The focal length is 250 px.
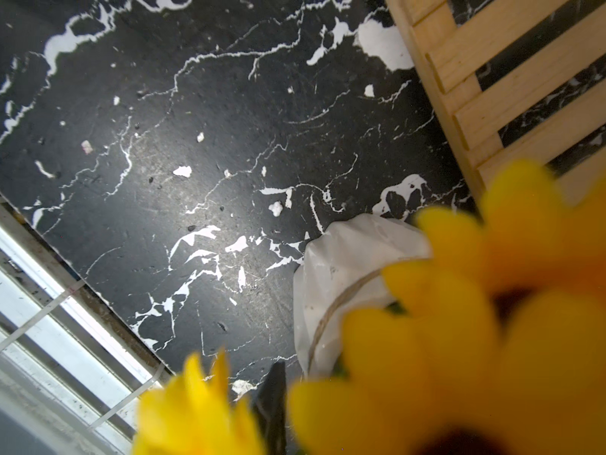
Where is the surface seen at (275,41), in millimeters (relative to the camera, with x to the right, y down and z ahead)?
(-14, -88, 131)

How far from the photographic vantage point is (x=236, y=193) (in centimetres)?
14.7

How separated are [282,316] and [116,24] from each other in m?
0.170

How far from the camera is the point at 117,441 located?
0.183m

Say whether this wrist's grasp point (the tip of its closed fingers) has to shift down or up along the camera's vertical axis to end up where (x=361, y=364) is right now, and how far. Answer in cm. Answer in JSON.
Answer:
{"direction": "up", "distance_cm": 1.9}

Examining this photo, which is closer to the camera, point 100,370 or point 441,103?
point 441,103

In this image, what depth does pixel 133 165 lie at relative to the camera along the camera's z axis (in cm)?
14.0

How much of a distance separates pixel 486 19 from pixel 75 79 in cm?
19.8

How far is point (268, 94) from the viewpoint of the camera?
0.447 feet

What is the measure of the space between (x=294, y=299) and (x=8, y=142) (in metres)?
0.168

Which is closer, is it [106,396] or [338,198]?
[338,198]

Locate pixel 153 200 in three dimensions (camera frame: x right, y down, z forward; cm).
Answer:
(-8.4, -1.4, 14.5)

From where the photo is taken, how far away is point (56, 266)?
0.504ft

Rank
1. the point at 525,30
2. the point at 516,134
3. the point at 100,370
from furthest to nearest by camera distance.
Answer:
the point at 100,370, the point at 516,134, the point at 525,30

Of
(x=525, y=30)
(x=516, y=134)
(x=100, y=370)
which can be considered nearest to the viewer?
(x=525, y=30)

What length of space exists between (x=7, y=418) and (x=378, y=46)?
312 millimetres

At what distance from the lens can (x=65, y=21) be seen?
0.124 metres

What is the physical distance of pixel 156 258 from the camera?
0.504 ft

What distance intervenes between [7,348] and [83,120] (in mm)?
144

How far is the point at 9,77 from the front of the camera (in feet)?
0.418

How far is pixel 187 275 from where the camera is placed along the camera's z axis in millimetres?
157

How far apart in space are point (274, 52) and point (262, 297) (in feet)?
0.429

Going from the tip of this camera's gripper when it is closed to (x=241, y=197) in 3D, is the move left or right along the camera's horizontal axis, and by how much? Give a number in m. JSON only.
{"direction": "left", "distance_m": 0.038}

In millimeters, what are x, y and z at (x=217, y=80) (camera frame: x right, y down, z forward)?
(-44, -71, 133)

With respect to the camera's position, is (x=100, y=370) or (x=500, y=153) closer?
(x=500, y=153)

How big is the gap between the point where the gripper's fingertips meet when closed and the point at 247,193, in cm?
9.4

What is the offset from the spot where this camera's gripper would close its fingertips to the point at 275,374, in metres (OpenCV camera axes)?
(-0.012, -0.006, -0.010)
